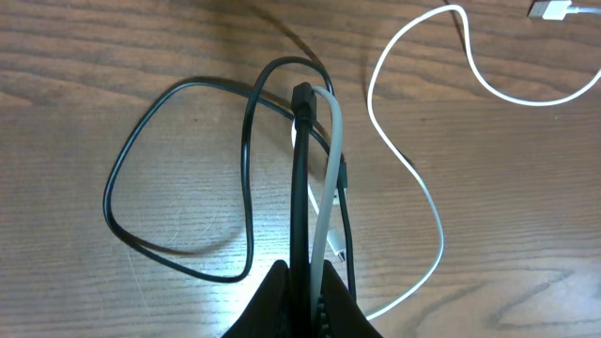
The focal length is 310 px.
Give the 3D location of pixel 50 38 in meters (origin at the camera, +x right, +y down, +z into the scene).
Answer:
(-0.165, -0.085, 0.197)

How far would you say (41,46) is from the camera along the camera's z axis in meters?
0.20

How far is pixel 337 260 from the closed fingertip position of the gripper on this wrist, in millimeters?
179

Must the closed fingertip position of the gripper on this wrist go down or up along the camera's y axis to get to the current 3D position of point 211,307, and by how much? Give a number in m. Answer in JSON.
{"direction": "down", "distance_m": 0.080}

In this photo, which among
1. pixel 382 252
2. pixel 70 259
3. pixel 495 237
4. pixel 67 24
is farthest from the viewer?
pixel 495 237

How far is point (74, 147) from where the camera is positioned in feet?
0.69

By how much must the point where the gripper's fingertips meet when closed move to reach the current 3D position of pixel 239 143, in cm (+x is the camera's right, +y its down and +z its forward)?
(-4.7, -5.4, 13.7)

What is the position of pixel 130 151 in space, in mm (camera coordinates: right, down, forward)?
(-124, -13, 217)

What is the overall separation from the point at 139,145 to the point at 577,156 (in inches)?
15.66

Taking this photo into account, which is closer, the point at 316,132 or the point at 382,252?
the point at 316,132

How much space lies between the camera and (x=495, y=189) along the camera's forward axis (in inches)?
11.28

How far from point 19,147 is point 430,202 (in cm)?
31.7

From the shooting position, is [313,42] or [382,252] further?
[382,252]

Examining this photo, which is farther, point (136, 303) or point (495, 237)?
point (495, 237)

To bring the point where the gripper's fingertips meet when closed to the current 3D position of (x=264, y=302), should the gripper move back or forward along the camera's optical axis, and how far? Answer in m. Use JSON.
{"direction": "back", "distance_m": 0.028}

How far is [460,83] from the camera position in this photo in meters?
0.26

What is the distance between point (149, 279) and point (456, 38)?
1.037 feet

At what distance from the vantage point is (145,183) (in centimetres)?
22.3

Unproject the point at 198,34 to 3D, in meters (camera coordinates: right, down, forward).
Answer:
(-0.074, -0.095, 0.214)

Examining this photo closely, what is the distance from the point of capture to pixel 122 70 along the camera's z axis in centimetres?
20.8

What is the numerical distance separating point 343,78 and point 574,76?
22.7 cm

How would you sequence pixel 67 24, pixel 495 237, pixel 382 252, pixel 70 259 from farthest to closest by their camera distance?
1. pixel 495 237
2. pixel 382 252
3. pixel 70 259
4. pixel 67 24

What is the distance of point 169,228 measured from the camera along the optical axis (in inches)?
9.15

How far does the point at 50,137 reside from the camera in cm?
20.6

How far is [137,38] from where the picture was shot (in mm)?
207

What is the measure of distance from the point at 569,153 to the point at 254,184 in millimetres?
307

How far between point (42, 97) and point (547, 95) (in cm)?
40.9
